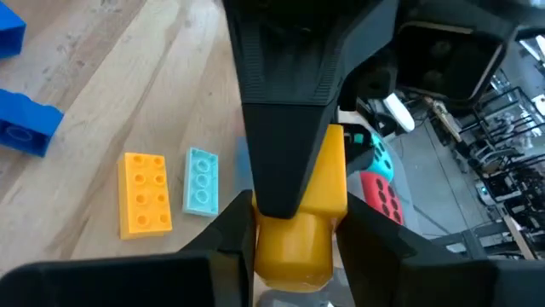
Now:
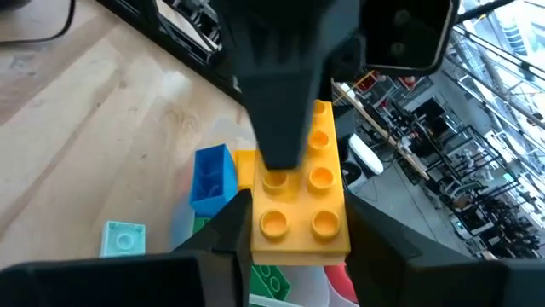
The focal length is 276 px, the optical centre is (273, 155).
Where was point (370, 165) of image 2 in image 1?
[401, 122]
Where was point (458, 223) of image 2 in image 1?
[483, 189]
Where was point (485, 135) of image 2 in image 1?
[534, 98]
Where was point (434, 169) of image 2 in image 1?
[467, 132]
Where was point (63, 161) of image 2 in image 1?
[151, 92]
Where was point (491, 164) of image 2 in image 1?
[533, 131]
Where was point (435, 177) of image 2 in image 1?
[467, 140]
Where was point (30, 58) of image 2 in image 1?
out of view
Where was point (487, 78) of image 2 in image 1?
out of view
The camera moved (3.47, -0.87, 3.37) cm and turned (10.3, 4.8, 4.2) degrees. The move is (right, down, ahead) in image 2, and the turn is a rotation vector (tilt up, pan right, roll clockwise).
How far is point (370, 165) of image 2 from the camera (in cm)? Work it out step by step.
Same point in image 1: (401, 122)
Lens distortion: small
With the camera's turn undone = (401, 122) rotated by (-10.3, -4.8, -4.2) degrees = (372, 164)
Parallax in x = 372 - 370 = 2 px, too small to triangulate
Depth by eye ≈ 207.2 cm
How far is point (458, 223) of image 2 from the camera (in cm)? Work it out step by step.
Same point in image 1: (483, 189)
Lens distortion: small
With the camera's turn undone = (483, 189) rotated by (-10.3, -4.8, -4.2) degrees = (458, 223)
Parallax in x = 458 - 458 = 0 px, too small to triangulate
Depth by eye ≈ 459.0 cm
